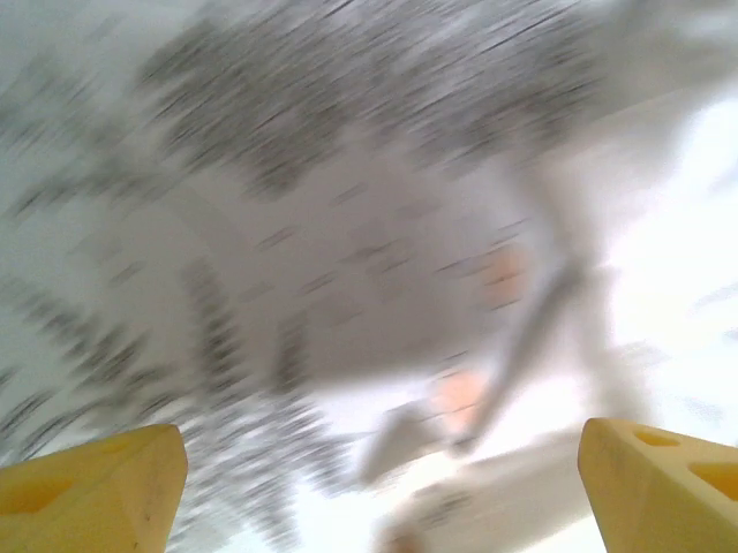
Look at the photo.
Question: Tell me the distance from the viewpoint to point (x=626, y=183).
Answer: It's 13.0 centimetres away.

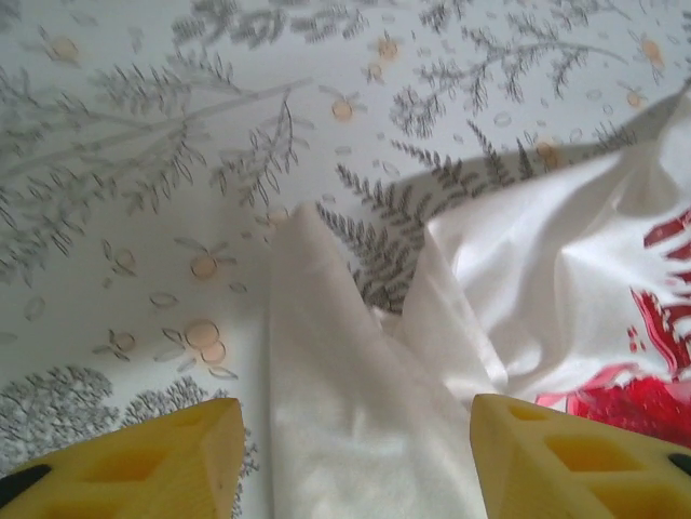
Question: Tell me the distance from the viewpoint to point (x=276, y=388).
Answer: It's 14.1 centimetres away.

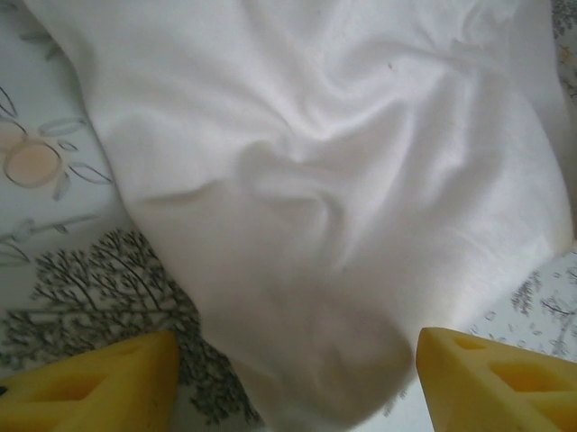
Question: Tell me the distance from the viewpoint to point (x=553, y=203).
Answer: It's 14.5 centimetres away.

